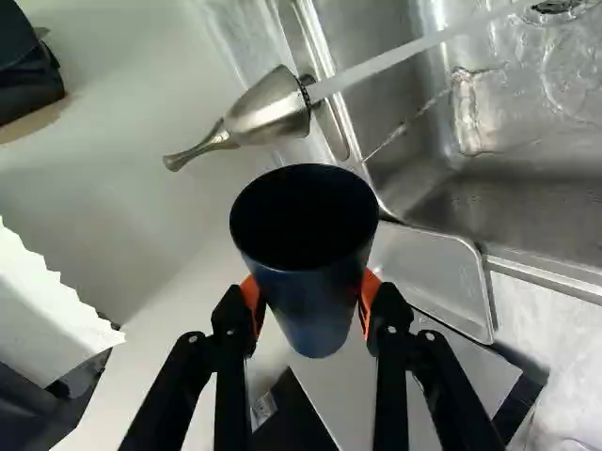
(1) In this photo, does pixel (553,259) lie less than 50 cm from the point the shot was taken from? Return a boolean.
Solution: true
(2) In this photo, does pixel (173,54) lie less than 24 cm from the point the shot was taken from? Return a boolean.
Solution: false
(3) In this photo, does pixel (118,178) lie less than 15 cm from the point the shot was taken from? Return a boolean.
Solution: false
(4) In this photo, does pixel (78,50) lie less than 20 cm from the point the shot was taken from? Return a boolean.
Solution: false
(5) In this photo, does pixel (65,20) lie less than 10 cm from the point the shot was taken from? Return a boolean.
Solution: false
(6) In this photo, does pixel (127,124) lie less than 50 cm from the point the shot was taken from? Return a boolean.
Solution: true
